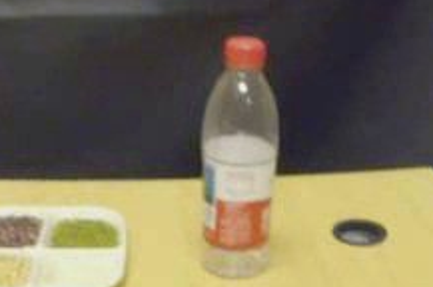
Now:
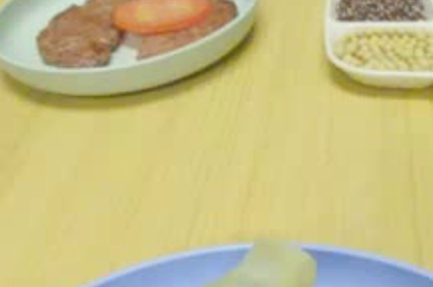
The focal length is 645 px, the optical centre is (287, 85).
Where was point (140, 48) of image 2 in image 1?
out of view
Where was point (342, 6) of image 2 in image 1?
out of view
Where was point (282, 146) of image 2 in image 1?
out of view
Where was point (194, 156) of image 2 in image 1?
out of view
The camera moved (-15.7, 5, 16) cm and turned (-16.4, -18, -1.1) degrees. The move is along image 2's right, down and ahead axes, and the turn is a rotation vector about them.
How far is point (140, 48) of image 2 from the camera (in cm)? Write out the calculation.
In image 1: out of view, so can't triangulate
Depth by eye ≈ 43.9 cm
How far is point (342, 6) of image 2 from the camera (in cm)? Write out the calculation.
In image 1: out of view, so can't triangulate
Depth by eye ≈ 48.9 cm
